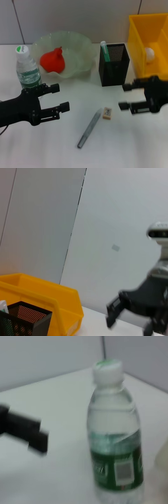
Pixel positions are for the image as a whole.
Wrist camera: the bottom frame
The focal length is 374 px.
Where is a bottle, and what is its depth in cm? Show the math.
Position in the image: (115, 442)
Endpoints: (88, 437), (140, 432)
Apparent size = √((140 - 88)² + (437 - 432)²) = 52 px
True size ≈ 5.8 cm
Distance = focal length × true size / apparent size = 374 × 5.8 / 52 = 41.7 cm
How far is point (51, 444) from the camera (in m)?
0.617
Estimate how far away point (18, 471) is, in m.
0.560
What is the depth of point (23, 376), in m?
0.880
